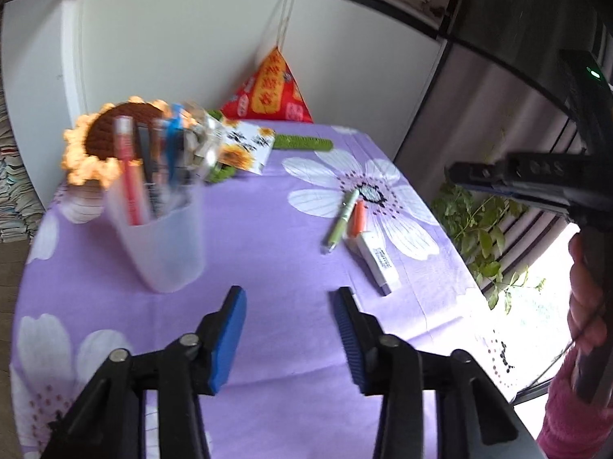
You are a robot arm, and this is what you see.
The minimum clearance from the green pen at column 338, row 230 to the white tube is 0.7 inches.
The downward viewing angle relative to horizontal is 46 deg.
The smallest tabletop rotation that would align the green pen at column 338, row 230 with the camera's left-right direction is 68 deg.
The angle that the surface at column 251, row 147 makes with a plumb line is 82 deg.
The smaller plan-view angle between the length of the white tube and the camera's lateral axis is 66 deg.
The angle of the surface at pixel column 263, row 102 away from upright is 29 deg.
